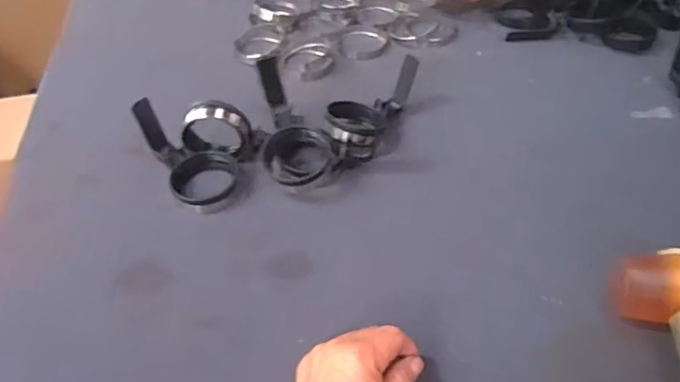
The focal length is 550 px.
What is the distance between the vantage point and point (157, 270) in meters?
0.52

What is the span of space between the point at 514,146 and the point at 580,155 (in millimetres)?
72

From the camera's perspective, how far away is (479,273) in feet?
1.69

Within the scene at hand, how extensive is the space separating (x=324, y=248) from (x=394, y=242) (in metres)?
0.07

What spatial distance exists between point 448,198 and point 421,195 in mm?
29

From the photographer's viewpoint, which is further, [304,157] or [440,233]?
[304,157]

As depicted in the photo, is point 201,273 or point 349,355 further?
point 201,273

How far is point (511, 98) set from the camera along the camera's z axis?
2.258 ft

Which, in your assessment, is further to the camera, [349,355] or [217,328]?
[217,328]

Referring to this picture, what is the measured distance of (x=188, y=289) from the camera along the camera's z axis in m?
0.52

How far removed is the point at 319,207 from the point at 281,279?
0.293 ft

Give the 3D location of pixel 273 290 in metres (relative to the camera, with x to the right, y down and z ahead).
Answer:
(-0.063, 0.094, 0.521)

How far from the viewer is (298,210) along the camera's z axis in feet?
1.87

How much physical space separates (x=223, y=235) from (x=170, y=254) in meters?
0.05

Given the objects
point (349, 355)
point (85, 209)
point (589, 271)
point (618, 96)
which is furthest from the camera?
point (618, 96)

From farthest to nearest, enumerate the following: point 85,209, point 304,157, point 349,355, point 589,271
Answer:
1. point 304,157
2. point 85,209
3. point 589,271
4. point 349,355

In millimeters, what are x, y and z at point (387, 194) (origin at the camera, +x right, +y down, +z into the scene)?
(51, 4, 583)

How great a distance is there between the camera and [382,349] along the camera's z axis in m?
0.40

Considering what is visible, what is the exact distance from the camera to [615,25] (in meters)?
0.74

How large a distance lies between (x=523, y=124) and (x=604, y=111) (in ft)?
0.33

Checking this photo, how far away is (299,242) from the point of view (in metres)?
0.55

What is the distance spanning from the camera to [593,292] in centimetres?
47.7

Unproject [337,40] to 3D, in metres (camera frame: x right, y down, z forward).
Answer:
(-0.003, -0.210, 0.770)
